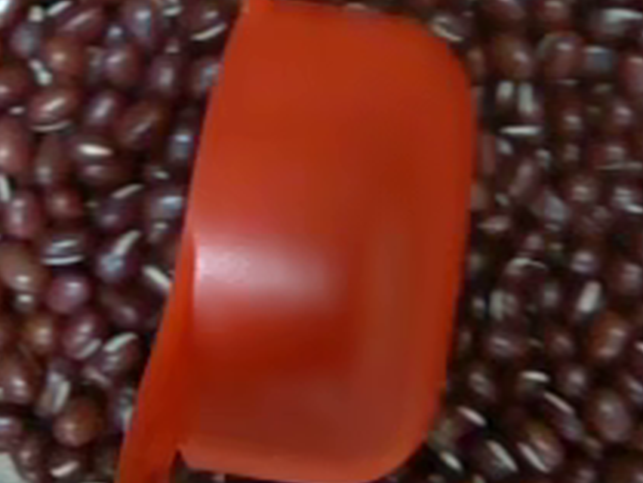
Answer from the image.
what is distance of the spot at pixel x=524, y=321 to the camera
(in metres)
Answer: 0.148m.
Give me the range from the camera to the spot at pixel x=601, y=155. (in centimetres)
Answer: Around 14.4cm.
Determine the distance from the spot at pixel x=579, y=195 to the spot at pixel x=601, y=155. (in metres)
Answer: Best guess: 0.006m.
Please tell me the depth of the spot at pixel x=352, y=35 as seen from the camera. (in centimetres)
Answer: 12.1cm, roughly.
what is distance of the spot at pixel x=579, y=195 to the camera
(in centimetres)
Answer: Maybe 14.5cm.
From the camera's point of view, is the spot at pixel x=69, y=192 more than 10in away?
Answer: No
